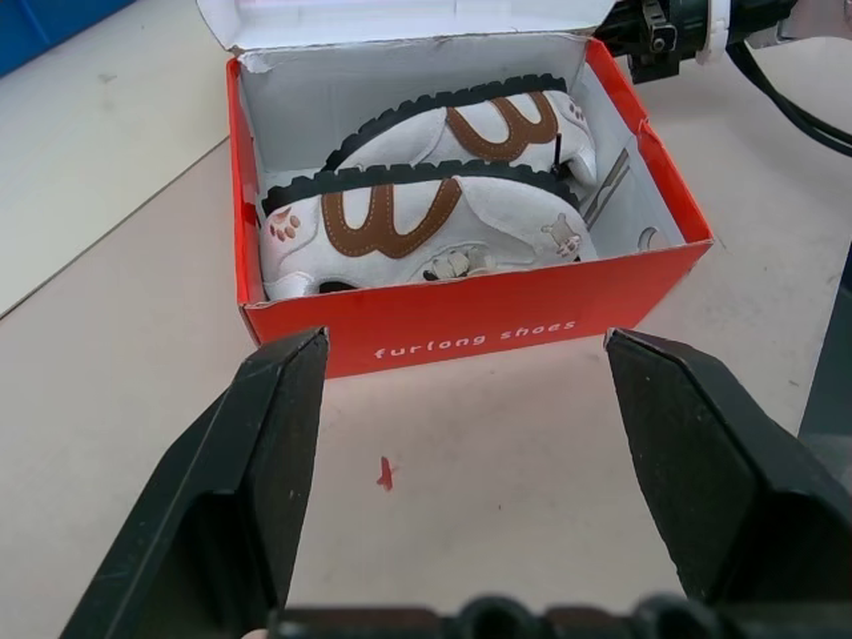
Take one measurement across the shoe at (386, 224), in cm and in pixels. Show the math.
Physical size ≈ 14.6 cm
Opposite edges: (259, 240), (577, 202)
Size in the image = √((577 − 259)² + (240 − 202)²) = 320 px
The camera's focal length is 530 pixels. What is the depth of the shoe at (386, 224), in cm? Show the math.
Distance = focal length × physical size / size in the image = 530 × 14.6 / 320 = 24.2 cm
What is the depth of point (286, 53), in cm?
26.0
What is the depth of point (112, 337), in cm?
26.9
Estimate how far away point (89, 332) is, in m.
0.269
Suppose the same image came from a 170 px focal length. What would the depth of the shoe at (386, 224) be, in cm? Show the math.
Distance = focal length × physical size / size in the image = 170 × 14.6 / 320 = 7.8 cm
